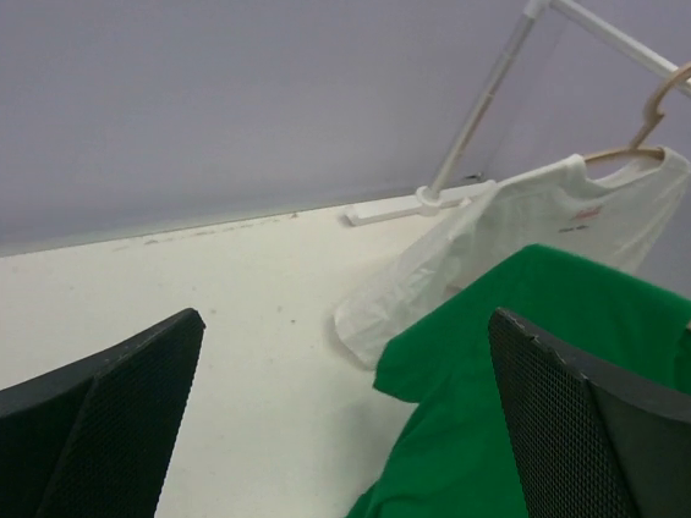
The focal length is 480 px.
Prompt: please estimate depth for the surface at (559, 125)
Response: About 90 cm.

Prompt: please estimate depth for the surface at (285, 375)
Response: About 61 cm.

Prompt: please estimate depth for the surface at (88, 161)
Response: About 63 cm.

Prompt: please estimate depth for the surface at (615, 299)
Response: About 38 cm.

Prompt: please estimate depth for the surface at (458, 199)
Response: About 96 cm.

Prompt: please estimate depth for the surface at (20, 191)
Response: About 62 cm.

